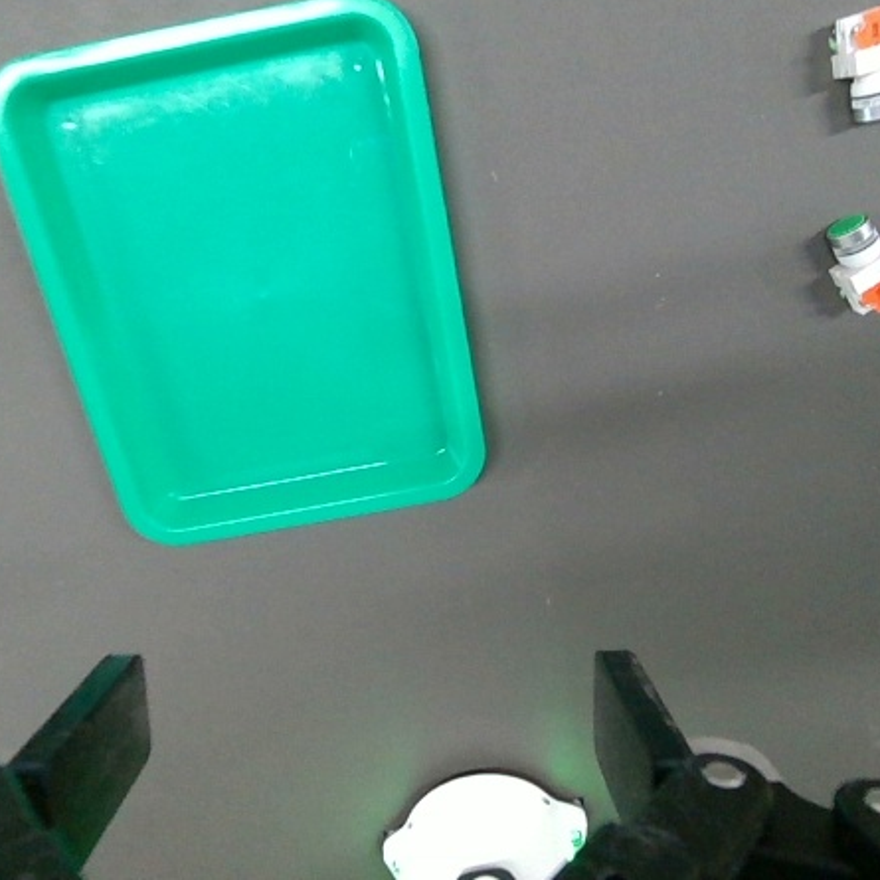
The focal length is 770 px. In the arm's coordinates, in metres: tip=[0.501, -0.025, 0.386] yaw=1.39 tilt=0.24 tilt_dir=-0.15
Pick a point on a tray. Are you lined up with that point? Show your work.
Tray: pixel (224, 182)
Spot straight below the gripper: (401, 323)
Gap right in the picture ~ -0.113 m
Gap up in the picture ~ 0.096 m
Picture right, in the arm's axes = (cos(yaw), sin(yaw)) = (cos(1.39), sin(1.39)) = (0.180, 0.984)
Picture up, in the arm's axes = (-sin(yaw), cos(yaw)) = (-0.984, 0.180)
Move = gap right * picture right + gap up * picture up = -0.113 * (0.180, 0.984) + 0.096 * (-0.984, 0.180) = (-0.115, -0.094) m
Target = tip + move = (0.501, -0.025) + (-0.115, -0.094) = (0.386, -0.119) m
Length of the move = sqrt((-0.115)**2 + (-0.094)**2) = 0.149 m
Lined up (within 0.02 m)? 0.149 >= 0.02, so no
